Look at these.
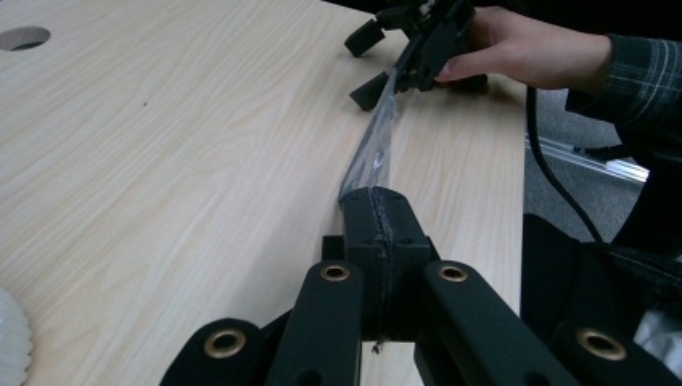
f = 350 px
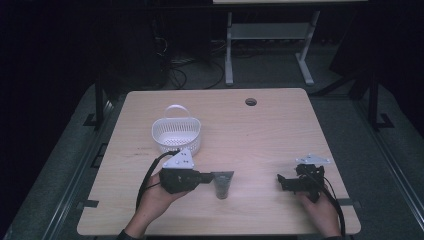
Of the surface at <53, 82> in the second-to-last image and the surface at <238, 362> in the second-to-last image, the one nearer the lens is the surface at <238, 362> in the second-to-last image.
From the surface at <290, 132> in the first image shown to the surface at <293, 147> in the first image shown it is 2 centimeters.
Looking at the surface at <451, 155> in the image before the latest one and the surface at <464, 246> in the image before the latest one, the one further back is the surface at <451, 155> in the image before the latest one.
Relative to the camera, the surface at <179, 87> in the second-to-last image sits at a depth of 34 centimeters.
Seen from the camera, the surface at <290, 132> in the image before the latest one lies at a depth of 31 centimeters.
